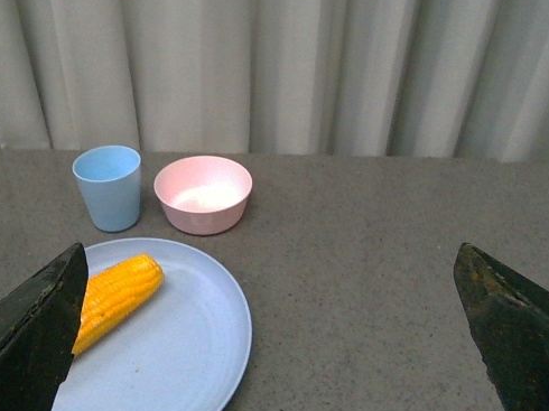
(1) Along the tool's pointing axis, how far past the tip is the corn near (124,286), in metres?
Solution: Roughly 0.213 meters.
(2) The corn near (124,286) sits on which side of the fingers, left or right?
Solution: Left!
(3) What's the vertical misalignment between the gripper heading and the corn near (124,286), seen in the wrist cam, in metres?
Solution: Move 0.236 meters down.
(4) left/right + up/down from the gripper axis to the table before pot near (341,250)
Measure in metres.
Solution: Go 0.122 meters right and 0.278 meters down.
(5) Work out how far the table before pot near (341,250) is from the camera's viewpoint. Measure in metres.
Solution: About 0.505 meters from the camera.
